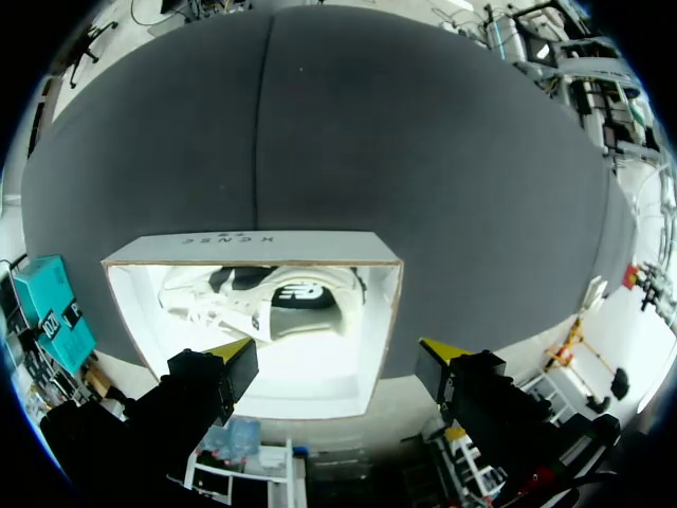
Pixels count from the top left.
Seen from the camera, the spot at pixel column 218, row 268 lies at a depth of 9.5 inches.
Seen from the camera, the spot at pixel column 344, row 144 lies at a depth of 9.9 inches.
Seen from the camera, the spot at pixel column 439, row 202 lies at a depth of 11.6 inches.
